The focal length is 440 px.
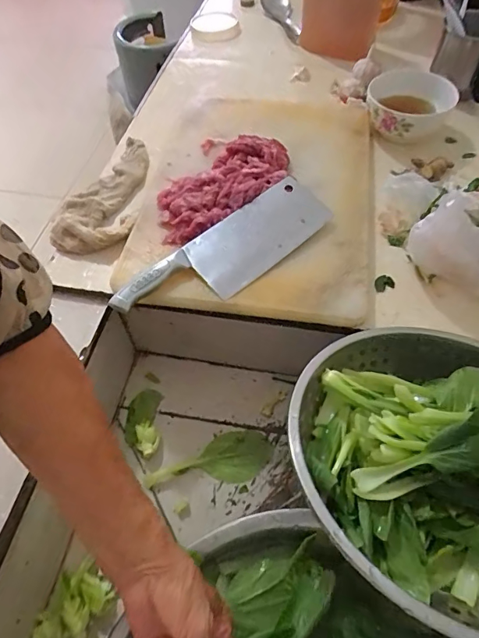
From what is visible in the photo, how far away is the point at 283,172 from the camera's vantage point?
0.60 metres

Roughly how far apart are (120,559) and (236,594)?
5.35 inches

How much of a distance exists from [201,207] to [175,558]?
0.40m

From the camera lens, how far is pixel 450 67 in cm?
75.4

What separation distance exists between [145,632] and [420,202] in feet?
1.83

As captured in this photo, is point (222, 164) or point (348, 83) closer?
point (222, 164)

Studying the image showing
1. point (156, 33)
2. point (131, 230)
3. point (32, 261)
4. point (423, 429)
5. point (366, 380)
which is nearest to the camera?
point (32, 261)

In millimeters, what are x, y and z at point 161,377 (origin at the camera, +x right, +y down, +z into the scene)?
(-112, 85, 631)

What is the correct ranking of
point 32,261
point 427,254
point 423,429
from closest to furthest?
point 32,261, point 423,429, point 427,254

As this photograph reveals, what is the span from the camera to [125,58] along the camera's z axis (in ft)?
3.53

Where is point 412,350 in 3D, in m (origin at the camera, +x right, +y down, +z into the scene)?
(0.196, 0.036, 0.494)

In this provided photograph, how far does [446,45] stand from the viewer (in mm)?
743

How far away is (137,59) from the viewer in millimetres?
1044

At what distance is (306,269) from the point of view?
1.712 feet

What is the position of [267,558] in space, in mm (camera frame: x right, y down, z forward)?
(28, 232, 421)

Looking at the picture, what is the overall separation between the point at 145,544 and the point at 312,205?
16.98 inches

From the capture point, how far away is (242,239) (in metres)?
0.53

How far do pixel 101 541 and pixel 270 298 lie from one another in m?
0.29

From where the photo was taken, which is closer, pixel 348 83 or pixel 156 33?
pixel 348 83

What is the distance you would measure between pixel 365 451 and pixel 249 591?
17.0 centimetres

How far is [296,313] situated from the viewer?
496 mm

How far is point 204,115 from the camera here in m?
0.75

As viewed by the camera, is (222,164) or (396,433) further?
(222,164)
